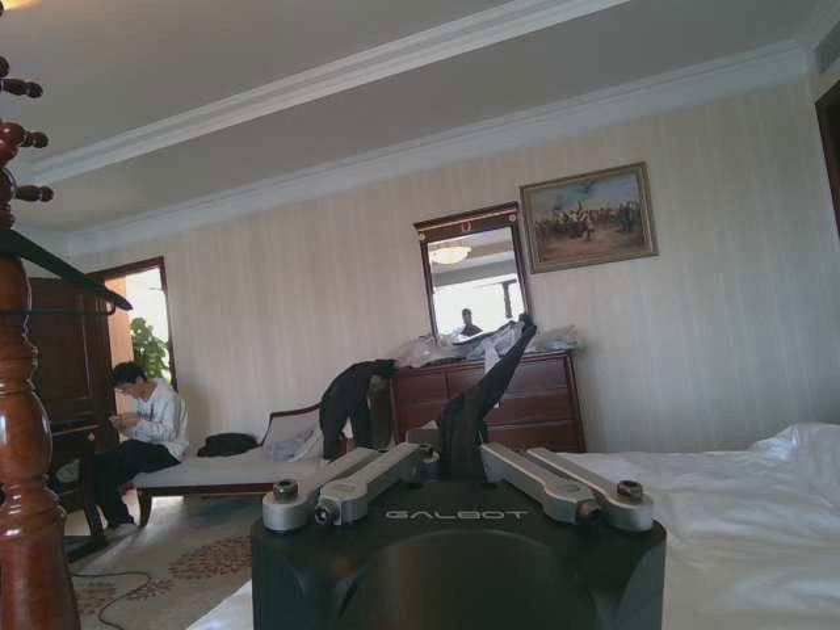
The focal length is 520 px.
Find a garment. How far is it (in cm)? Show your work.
Location: (162, 425)
Endpoints: (154, 442), (176, 393)
Size in pixels = √((176 - 154)² + (442 - 393)²) = 54 px
True size ≈ 37.8 cm
Distance from the camera = focal length · true size / size in pixels = 520 · 37.8 / 54 = 364.0 cm
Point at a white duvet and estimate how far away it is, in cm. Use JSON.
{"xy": [751, 517], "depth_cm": 93.8}
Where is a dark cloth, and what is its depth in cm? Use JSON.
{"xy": [133, 458], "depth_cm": 354.1}
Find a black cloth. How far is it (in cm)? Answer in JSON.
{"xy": [343, 400], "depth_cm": 304.5}
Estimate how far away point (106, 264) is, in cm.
481.8
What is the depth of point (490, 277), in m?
3.601
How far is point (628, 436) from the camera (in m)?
3.341
